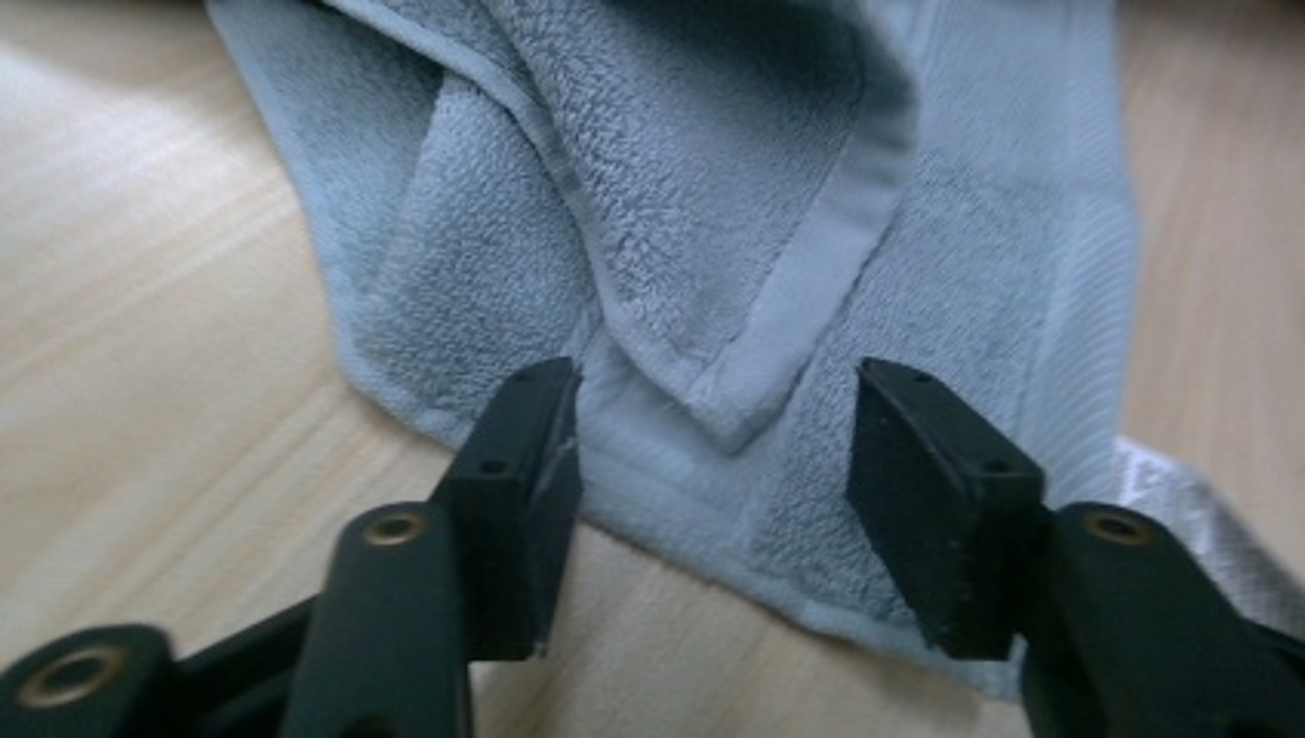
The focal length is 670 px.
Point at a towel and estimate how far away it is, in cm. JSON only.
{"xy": [718, 195], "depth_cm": 13.2}
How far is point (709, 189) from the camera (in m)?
0.131
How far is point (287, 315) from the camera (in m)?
0.126
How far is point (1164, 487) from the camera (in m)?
0.124
